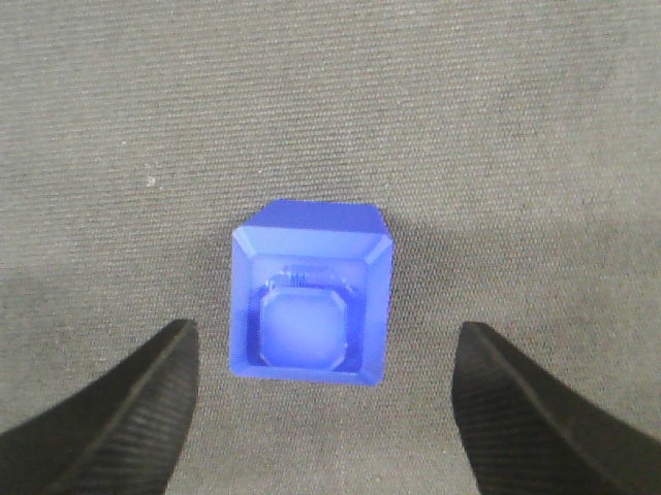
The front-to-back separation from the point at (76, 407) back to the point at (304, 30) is 5.1 inches.
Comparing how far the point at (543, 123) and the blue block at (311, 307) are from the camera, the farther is the point at (543, 123).
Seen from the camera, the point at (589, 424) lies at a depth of 2.9 inches.
